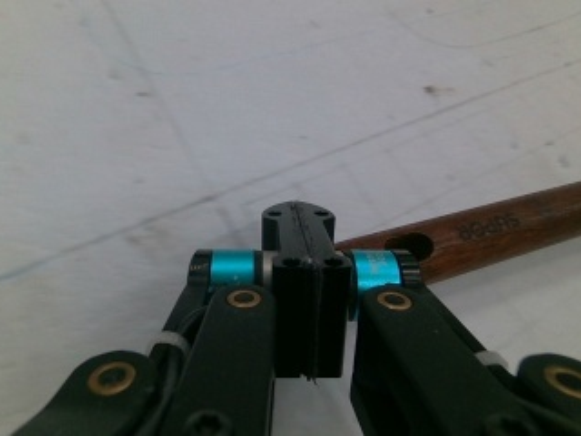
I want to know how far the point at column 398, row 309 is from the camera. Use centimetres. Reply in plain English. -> Somewhere near 6.4 cm.
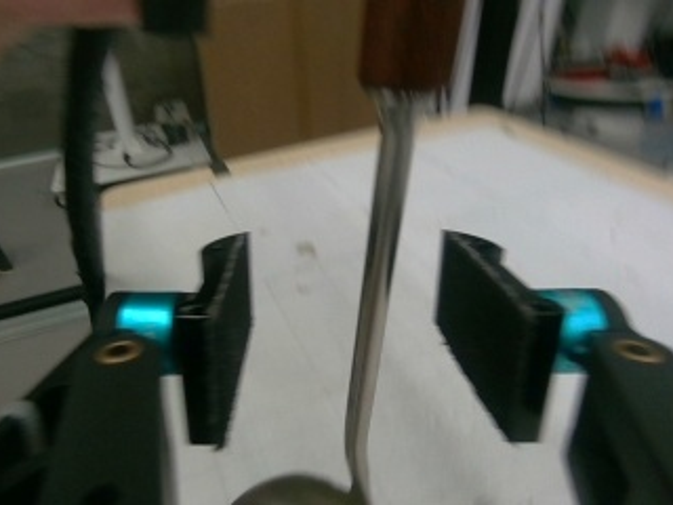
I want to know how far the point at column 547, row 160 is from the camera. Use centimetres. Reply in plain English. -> Somewhere near 54.3 cm.
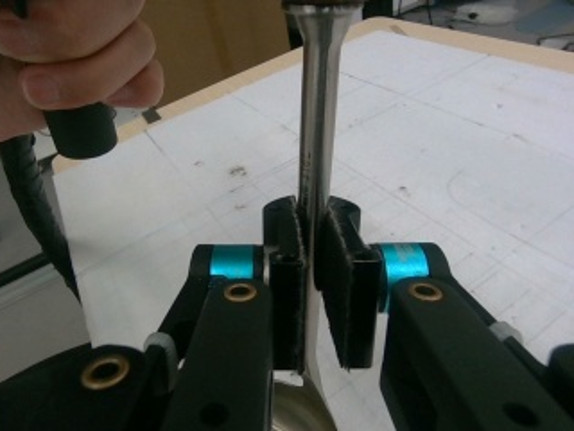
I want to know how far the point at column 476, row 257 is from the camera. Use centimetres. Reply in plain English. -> Somewhere near 25.9 cm.
